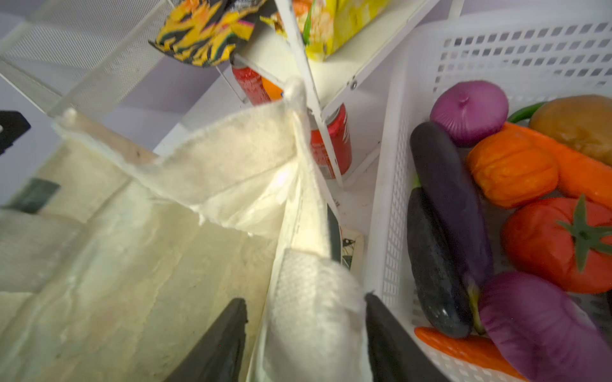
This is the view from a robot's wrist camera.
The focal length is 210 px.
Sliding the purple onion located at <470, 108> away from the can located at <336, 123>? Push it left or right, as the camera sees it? right
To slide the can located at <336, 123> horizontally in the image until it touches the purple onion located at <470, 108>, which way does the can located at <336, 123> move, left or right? right
